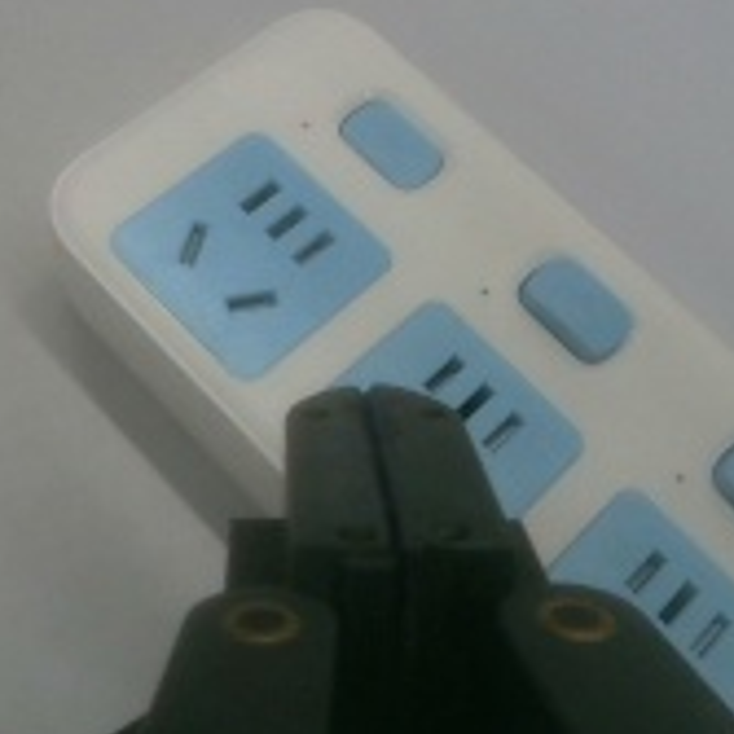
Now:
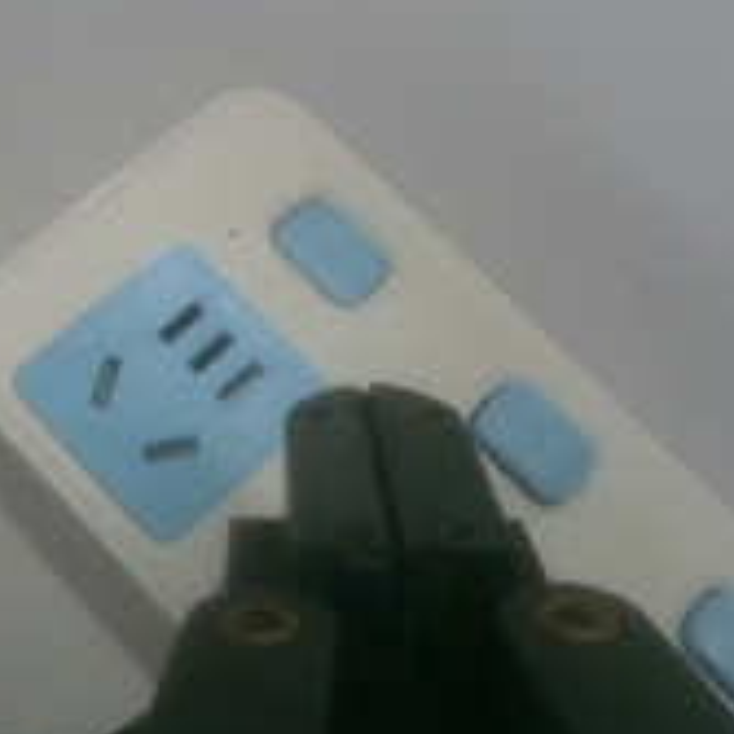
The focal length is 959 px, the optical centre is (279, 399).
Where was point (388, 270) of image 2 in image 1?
[444, 161]
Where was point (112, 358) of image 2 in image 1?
[198, 224]
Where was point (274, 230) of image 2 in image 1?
[342, 124]
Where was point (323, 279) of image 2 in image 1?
[386, 165]
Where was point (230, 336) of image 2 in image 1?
[304, 209]
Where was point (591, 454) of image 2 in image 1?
[630, 320]
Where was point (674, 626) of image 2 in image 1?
[707, 472]
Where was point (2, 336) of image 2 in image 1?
[99, 202]
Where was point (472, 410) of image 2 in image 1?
[521, 281]
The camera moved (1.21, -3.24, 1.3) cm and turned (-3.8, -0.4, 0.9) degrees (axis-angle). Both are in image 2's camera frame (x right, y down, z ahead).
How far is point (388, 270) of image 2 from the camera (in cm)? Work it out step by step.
Same point in image 1: (444, 161)
Lens distortion: small
With the camera's turn undone = (444, 161) rotated by (3.8, 0.4, -0.9) degrees = (450, 89)
Shift in y = 89 − 270 = -181 px
Pixels from centre = 89 − 399 = -310 px
Depth = (focal length × move down − pixels from centre × move ahead) / shift = (959 × (-3.24) − (-310) × 1.3) / (-181) = (-3107.16 − (-403)) / (-181) = -2704.16 / (-181) = 14.9 cm
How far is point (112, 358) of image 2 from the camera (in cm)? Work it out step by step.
Same point in image 1: (198, 224)
Lens distortion: small
With the camera's turn undone = (198, 224) rotated by (3.8, 0.4, -0.9) degrees = (200, 159)
Shift in y = 159 − 358 = -199 px
Pixels from centre = 159 − 399 = -240 px
Depth = (focal length × move down − pixels from centre × move ahead) / shift = (959 × (-3.24) − (-240) × 1.3) / (-199) = (-3107.16 − (-312)) / (-199) = -2795.16 / (-199) = 14.0 cm
